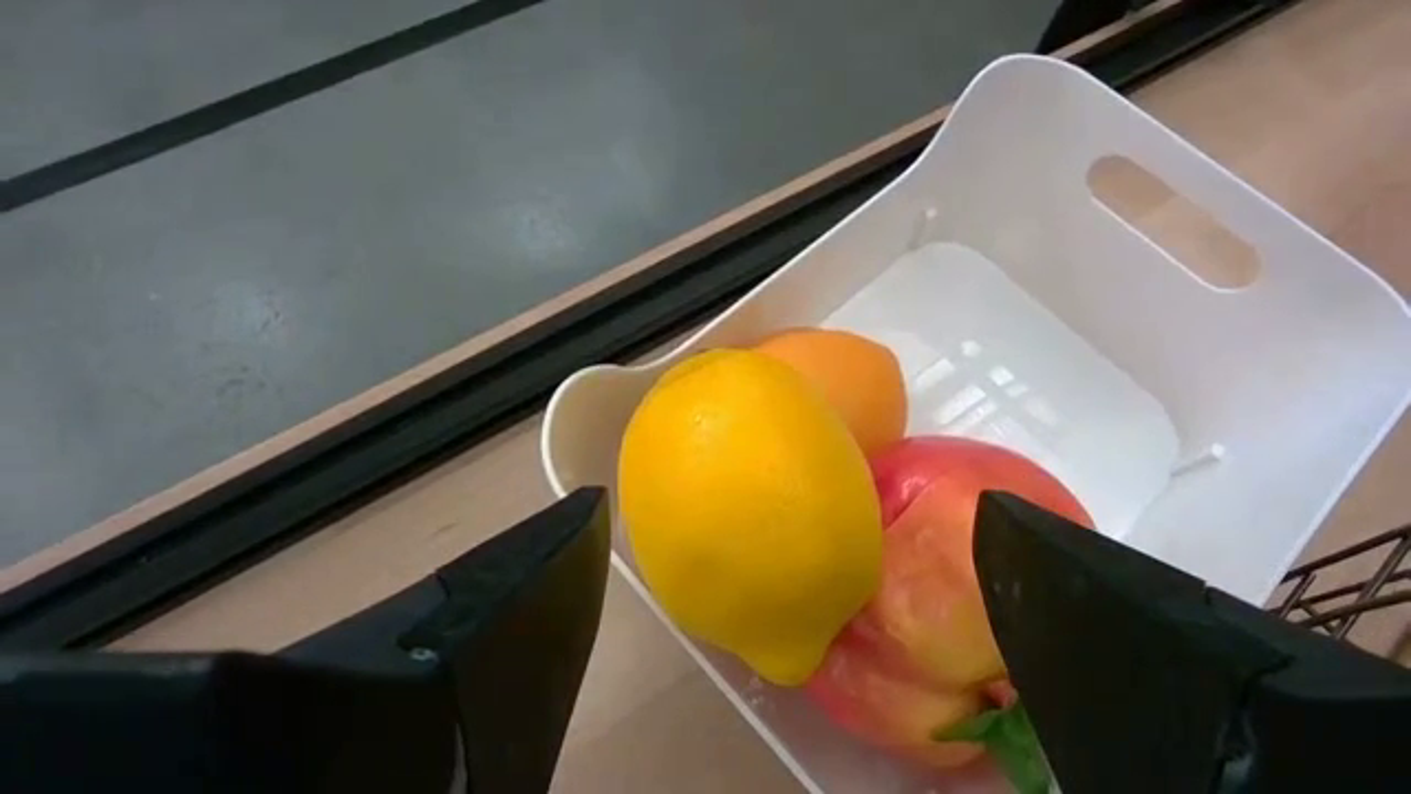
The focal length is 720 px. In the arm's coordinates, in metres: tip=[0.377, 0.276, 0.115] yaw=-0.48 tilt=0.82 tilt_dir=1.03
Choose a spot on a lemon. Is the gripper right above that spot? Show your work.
Lemon: at (746, 512)
Going straight down, the gripper lands at: (759, 567)
Gap right in the image ≈ -0.002 m
Gap up in the image ≈ 0.009 m
Image right, in the arm's axes = (cos(yaw), sin(yaw)) = (cos(-0.48), sin(-0.48)) = (0.887, -0.462)
Image up, in the arm's axes = (-sin(yaw), cos(yaw)) = (0.462, 0.887)
Move = gap right × image right + gap up × image up = -0.002 × (0.887, -0.462) + 0.009 × (0.462, 0.887) = (0.002, 0.009) m
New position = tip + move = (0.377, 0.276) + (0.002, 0.009) = (0.379, 0.285) m
Length of the move = √(0.002² + 0.009²) = 0.009 m
Lined up (within 0.02 m)? 0.009 < 0.02, so yes
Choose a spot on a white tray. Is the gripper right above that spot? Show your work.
White tray: at (1235, 331)
Going straight down, the gripper lands at: (759, 567)
Gap right in the image ≈ 0.159 m
Gap up in the image ≈ 0.087 m
Image right, in the arm's axes = (cos(yaw), sin(yaw)) = (cos(-0.48), sin(-0.48)) = (0.887, -0.462)
Image up, in the arm's axes = (-sin(yaw), cos(yaw)) = (0.462, 0.887)
Move = gap right × image right + gap up × image up = 0.159 × (0.887, -0.462) + 0.087 × (0.462, 0.887) = (0.181, 0.004) m
New position = tip + move = (0.377, 0.276) + (0.181, 0.004) = (0.558, 0.280) m
Length of the move = √(0.181² + 0.004²) = 0.181 m
Lined up (within 0.02 m)? 0.181 ≥ 0.02, so no
